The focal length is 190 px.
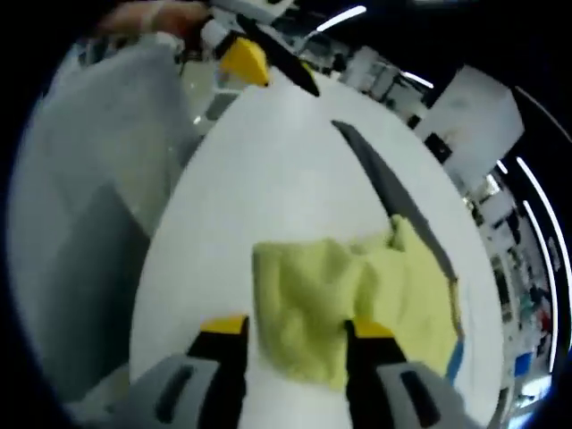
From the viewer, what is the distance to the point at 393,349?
2.63 inches

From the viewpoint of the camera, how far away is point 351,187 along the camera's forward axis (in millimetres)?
278

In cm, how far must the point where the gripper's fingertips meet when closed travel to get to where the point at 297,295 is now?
1.3

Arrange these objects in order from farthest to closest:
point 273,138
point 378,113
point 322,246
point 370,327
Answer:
1. point 378,113
2. point 273,138
3. point 322,246
4. point 370,327

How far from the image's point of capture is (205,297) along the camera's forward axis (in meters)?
0.13

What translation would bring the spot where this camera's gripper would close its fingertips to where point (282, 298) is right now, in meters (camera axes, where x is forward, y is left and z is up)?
(0.010, 0.020, 0.004)

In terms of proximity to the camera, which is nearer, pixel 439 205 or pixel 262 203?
pixel 262 203

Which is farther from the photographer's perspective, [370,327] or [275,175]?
[275,175]

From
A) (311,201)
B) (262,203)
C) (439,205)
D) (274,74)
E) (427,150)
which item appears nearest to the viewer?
(262,203)

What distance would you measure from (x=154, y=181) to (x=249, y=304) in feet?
0.53

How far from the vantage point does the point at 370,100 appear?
1139 mm

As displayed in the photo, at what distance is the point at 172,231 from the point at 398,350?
0.605 feet

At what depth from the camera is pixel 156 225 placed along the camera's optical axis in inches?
5.45

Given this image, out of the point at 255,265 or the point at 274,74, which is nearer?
the point at 255,265

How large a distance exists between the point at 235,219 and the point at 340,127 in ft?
1.25

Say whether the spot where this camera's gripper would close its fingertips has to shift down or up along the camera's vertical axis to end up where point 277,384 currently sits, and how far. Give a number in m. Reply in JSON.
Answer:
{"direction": "down", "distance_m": 0.065}

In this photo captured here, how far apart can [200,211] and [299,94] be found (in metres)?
0.54

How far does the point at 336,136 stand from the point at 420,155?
641 millimetres

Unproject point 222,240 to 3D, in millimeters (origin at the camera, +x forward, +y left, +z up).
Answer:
(158, 63, -9)

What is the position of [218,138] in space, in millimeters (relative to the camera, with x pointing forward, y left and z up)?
(229, 108, 131)

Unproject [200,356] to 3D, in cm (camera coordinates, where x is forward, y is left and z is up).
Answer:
(6.1, 4.0, -5.4)

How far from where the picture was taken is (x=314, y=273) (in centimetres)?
13.4

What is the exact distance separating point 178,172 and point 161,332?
0.553 ft

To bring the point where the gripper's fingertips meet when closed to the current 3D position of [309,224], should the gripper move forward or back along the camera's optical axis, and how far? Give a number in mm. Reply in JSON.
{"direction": "forward", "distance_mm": 77}

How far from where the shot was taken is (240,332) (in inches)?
3.35

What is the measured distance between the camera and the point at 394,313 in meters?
0.13

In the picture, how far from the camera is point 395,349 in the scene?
0.07 meters
